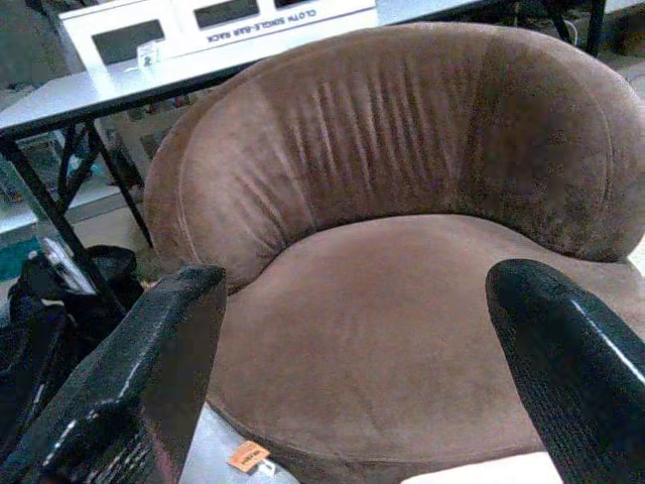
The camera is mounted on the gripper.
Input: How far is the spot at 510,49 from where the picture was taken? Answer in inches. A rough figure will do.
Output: 30 in or so.
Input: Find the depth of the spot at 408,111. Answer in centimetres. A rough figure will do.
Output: That's 84 cm.
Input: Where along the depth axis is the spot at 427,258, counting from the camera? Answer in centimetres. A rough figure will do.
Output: Somewhere near 75 cm.
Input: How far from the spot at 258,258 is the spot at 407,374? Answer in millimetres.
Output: About 392 mm.
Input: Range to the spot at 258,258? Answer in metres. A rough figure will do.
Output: That's 0.83 m.
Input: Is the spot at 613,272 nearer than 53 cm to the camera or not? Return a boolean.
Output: False
